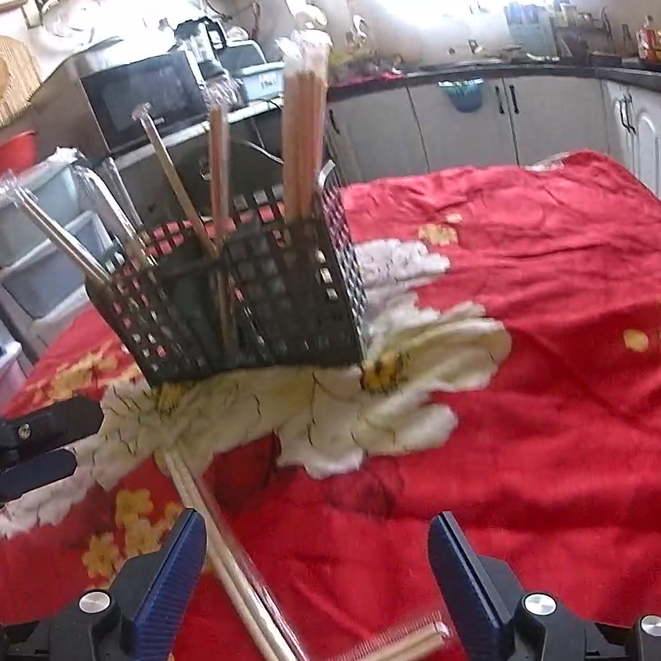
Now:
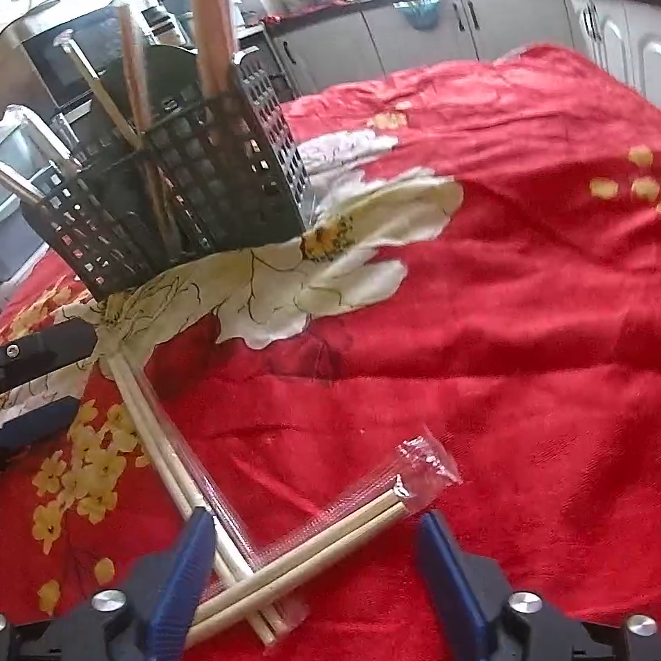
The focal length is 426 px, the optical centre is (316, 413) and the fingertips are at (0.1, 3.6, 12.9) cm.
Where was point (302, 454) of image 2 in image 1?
[357, 585]
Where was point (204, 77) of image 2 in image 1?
[288, 197]
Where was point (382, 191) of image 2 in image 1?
[437, 329]
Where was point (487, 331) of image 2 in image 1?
[523, 491]
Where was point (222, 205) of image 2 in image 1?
[288, 323]
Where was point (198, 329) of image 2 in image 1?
[259, 446]
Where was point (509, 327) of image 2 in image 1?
[542, 489]
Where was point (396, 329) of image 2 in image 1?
[444, 478]
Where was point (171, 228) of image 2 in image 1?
[232, 331]
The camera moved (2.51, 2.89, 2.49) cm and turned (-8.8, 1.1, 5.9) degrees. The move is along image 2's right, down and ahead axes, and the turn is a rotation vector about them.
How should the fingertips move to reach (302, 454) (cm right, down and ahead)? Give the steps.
In image 1: (357, 585)
Lens distortion: too large to triangulate
Depth by eye: about 15.2 cm
Right of the camera = (x - centre x) * depth / focal length = (302 - 316) * 15.2 / 426 = -0.5 cm
Down from the camera = (y - centre y) * depth / focal length = (454 - 413) * 15.2 / 426 = 1.5 cm
From the fingertips = (right, down, depth) - fingertips = (-0.5, 1.5, 15.2) - (0.1, 3.6, 12.9) = (-0.6, -2.1, 2.3) cm
Between the fingers? no
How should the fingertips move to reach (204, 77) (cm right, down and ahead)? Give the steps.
In image 1: (288, 197)
Lens distortion: too large to triangulate
Depth by eye: about 16.0 cm
Right of the camera: about -5.7 cm
Down from the camera: about -17.1 cm
From the fingertips = (right, down, depth) - fingertips = (-5.7, -17.1, 16.0) - (0.1, 3.6, 12.9) = (-5.8, -20.7, 3.1) cm
Between the fingers? no
